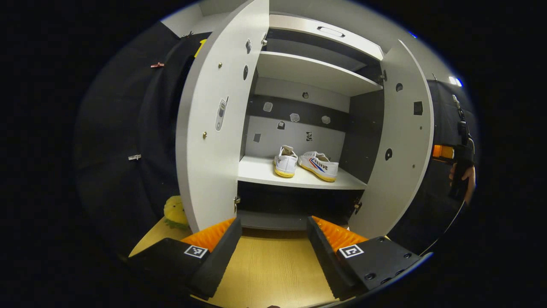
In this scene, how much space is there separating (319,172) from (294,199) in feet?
0.845

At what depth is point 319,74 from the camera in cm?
43.7

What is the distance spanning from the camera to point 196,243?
7.7 centimetres

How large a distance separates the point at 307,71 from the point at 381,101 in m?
0.321

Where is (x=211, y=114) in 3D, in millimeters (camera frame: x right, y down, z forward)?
(-76, -59, 149)

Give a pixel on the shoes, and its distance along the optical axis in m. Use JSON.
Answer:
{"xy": [307, 161], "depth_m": 0.533}

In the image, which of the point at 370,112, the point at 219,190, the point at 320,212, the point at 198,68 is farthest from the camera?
the point at 320,212

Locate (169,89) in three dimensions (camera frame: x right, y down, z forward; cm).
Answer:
(-64.4, -46.8, 56.4)

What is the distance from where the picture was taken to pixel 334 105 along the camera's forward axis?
0.612 m

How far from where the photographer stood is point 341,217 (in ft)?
1.650

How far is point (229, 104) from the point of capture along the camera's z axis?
0.668 feet

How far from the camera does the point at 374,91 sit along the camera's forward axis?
0.394 m

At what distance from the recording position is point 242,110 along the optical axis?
307 mm

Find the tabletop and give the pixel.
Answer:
(269, 269)

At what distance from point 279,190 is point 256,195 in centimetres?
12.8

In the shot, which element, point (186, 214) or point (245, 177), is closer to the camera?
point (186, 214)

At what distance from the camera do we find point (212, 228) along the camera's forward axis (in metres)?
0.108

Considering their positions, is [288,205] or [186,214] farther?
[288,205]

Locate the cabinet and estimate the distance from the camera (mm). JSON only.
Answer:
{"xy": [307, 72], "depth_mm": 442}

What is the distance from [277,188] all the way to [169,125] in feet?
2.468
